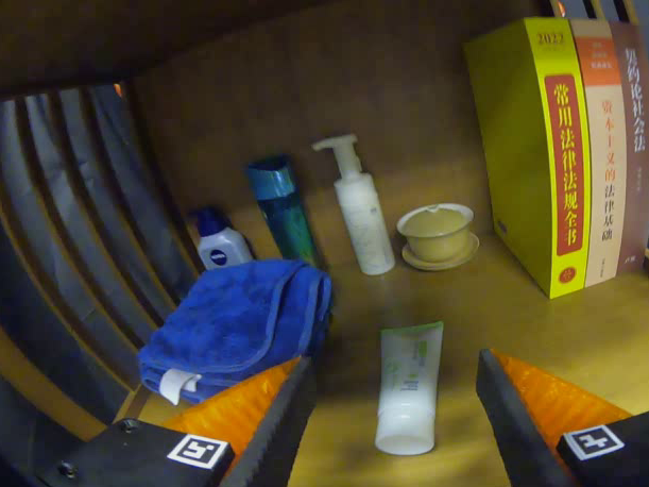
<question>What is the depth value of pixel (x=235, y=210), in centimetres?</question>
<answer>55.4 cm</answer>
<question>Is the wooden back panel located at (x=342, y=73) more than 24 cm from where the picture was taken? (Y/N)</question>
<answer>Y</answer>
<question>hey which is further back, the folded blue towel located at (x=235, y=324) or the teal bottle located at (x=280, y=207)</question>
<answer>The teal bottle</answer>
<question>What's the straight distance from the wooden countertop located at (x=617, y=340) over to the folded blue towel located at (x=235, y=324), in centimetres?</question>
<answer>39.8 cm</answer>
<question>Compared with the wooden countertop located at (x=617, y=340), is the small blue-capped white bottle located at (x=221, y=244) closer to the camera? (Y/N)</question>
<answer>N</answer>
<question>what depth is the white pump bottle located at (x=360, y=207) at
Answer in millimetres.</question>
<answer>461 mm</answer>
